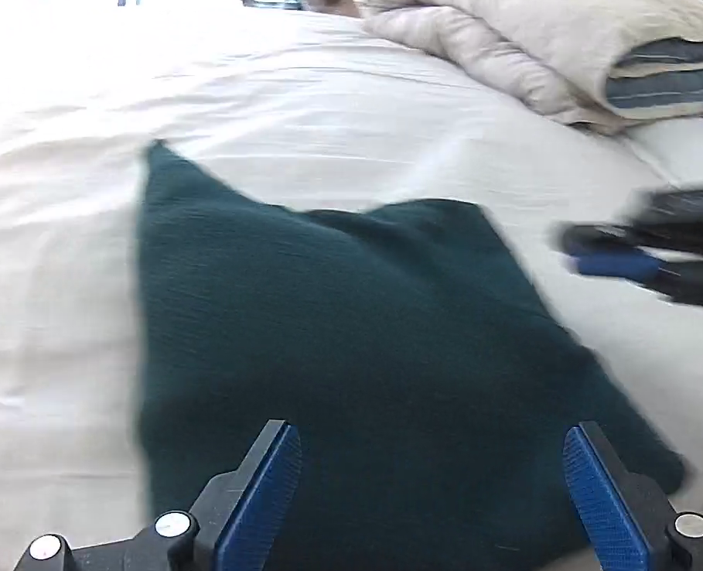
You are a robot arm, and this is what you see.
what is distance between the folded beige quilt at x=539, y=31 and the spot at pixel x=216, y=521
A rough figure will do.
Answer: 39 inches
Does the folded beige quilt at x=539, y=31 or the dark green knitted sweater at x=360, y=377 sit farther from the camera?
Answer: The folded beige quilt
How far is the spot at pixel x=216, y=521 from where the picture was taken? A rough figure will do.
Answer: 3 inches
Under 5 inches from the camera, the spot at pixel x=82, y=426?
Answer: No
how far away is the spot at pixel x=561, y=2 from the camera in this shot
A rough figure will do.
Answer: 30 inches
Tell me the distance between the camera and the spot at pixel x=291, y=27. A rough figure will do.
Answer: 41 inches
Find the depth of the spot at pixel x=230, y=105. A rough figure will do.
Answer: 20 inches
